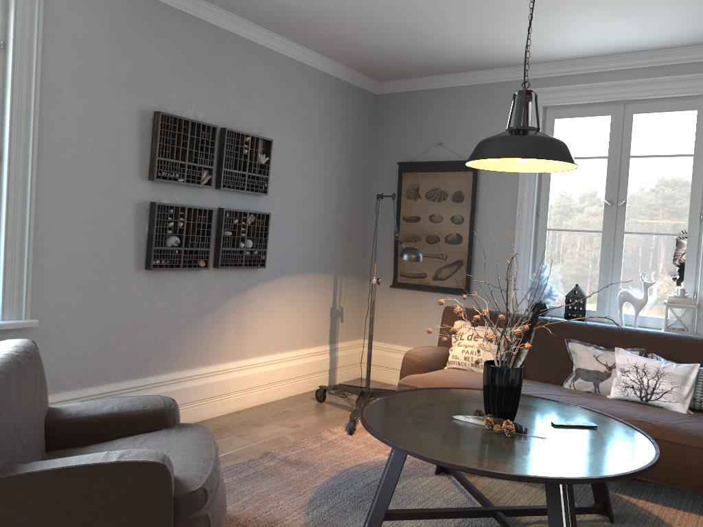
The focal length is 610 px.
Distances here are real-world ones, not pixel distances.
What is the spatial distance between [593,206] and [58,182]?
12.0 ft

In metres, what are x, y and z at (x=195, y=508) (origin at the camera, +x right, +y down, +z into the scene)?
(-0.52, 0.82, 2.01)

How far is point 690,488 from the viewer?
3.02 m

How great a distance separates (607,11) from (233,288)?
9.83 ft

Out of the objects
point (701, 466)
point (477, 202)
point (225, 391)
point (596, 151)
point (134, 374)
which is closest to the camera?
point (701, 466)

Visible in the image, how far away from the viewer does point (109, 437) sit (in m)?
2.49

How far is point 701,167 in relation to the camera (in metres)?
4.21

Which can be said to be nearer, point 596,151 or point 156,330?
point 156,330

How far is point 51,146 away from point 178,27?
3.81 feet

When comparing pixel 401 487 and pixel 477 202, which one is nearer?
pixel 401 487

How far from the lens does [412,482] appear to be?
3.22 metres

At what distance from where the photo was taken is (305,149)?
4.89 metres

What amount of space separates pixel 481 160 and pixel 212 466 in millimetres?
1815

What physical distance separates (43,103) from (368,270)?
10.6ft

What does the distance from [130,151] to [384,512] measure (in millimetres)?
2445

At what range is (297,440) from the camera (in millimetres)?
3698

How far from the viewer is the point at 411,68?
5064 mm

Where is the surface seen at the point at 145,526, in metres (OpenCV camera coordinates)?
(-0.65, 0.85, 1.93)

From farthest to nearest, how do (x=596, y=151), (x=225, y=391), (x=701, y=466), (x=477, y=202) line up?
(x=477, y=202) → (x=596, y=151) → (x=225, y=391) → (x=701, y=466)

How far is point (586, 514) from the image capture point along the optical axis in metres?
2.98

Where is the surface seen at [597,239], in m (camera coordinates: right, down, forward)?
(1.86, -0.15, 4.59)

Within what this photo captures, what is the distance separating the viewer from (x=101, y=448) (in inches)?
95.0
